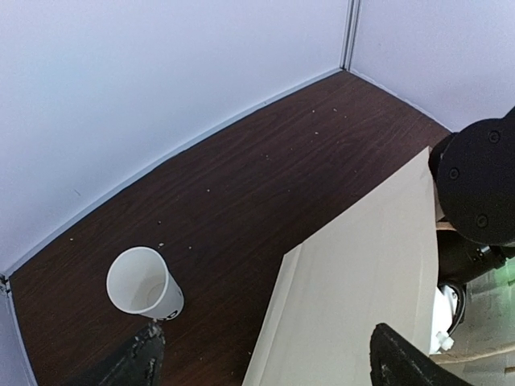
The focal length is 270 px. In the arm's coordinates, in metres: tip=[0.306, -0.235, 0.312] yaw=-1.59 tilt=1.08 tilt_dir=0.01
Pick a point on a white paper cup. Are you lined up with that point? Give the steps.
White paper cup: at (143, 289)
Spot straight below the gripper: (274, 368)
Gap right in the image ≈ -0.199 m
Gap up in the image ≈ 0.102 m
Image right, in the arm's axes = (cos(yaw), sin(yaw)) = (cos(-1.59), sin(-1.59)) = (-0.019, -1.000)
Image up, in the arm's axes = (-sin(yaw), cos(yaw)) = (1.000, -0.019)
Move = gap right · image right + gap up · image up = -0.199 · (-0.019, -1.000) + 0.102 · (1.000, -0.019) = (0.106, 0.197) m
Target = tip + move = (0.306, -0.235) + (0.106, 0.197) = (0.412, -0.038) m
Length of the move = √(0.106² + 0.197²) = 0.224 m
Lined up (within 0.02 m)? 0.224 ≥ 0.02, so no
